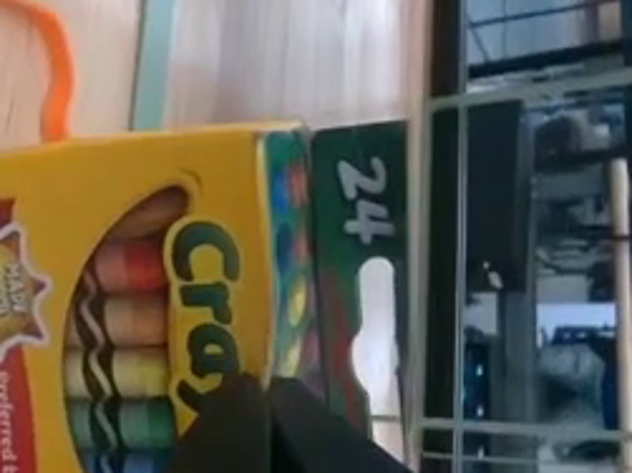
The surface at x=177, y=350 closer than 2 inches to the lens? no
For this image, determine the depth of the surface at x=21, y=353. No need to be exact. I'd estimate 4 inches.
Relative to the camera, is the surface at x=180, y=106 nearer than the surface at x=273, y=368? no
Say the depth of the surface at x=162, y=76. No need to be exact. The surface at x=162, y=76 sits about 10 inches away.
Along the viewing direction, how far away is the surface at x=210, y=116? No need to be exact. The depth is 11 inches.
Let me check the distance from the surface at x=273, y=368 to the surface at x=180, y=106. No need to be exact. My estimate is 7 inches.
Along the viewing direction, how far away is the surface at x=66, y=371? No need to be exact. The camera is 4 inches from the surface at x=66, y=371.
